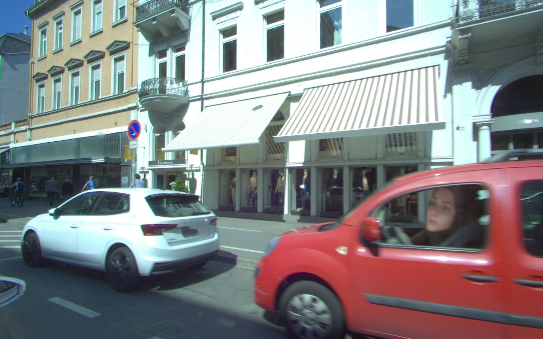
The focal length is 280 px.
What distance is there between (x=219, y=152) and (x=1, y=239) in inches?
308

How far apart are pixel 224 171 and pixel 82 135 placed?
1156 centimetres

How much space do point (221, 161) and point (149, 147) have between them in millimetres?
4975

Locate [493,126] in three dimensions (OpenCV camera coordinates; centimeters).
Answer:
(660, -139, 826)

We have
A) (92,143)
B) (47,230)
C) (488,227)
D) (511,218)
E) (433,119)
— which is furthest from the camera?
(92,143)

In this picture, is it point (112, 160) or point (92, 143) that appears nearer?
point (112, 160)

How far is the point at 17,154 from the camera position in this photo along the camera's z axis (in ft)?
75.8

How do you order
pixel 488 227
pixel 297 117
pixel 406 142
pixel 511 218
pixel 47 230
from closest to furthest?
pixel 511 218 → pixel 488 227 → pixel 47 230 → pixel 297 117 → pixel 406 142

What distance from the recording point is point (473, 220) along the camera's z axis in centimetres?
295

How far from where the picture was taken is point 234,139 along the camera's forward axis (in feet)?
31.0

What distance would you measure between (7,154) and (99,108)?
16.9 metres

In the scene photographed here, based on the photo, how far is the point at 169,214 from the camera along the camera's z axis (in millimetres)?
4121

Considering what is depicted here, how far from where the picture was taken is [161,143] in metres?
15.6

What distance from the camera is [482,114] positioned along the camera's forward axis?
316 inches

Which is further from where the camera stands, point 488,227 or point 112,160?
point 112,160

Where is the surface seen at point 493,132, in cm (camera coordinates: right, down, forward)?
(661, -122, 828)

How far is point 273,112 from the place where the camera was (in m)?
10.1

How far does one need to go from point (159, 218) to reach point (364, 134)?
5430mm

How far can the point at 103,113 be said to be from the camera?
685 inches

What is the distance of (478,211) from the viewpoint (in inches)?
115

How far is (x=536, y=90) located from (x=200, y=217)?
9.88 m

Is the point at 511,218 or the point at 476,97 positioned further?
the point at 476,97

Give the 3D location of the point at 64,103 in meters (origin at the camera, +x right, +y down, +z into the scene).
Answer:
(-15.06, -5.00, 20.21)
